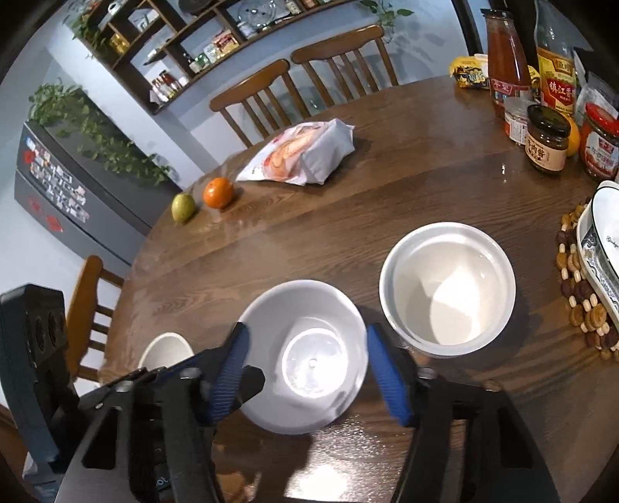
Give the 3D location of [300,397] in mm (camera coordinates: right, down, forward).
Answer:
(-7, 112, 180)

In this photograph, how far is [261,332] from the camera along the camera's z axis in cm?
20.1

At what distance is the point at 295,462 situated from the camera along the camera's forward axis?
15.1cm

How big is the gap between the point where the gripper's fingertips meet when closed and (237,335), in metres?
0.042

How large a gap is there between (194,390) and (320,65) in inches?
49.14

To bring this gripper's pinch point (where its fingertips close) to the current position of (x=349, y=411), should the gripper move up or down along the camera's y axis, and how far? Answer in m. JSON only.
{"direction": "down", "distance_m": 0.079}

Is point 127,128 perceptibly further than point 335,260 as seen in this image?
Yes

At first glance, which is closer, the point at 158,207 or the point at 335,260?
the point at 335,260

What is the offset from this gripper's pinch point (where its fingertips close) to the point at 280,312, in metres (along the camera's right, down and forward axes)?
(-0.025, 0.005, 0.074)

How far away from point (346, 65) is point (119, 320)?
4.211 ft

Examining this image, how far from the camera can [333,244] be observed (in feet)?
0.840

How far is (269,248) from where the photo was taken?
0.992 ft

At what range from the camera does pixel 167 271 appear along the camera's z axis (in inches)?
16.52

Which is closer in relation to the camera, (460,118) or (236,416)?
(236,416)

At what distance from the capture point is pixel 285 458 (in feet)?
0.515

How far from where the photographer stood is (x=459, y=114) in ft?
0.883

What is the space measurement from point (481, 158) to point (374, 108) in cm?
25.3

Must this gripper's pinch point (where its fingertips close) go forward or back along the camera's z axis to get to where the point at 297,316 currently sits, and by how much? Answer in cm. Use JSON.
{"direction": "forward", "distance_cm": 7.8}

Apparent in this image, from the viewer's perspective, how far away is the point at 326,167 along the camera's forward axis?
0.297 m

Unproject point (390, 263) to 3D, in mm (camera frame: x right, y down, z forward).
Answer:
(51, -1, 142)

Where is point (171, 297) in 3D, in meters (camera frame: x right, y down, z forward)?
(-0.238, 0.057, 0.365)

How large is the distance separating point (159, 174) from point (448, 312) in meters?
1.570

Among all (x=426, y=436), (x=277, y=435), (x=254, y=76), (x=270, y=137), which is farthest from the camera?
(x=254, y=76)

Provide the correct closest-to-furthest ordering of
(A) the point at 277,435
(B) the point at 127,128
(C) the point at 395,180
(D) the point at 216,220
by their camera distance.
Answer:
(A) the point at 277,435
(C) the point at 395,180
(D) the point at 216,220
(B) the point at 127,128

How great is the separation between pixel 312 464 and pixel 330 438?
0.030 meters

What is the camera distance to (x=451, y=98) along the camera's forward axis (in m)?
0.298

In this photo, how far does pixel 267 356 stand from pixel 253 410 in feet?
0.196
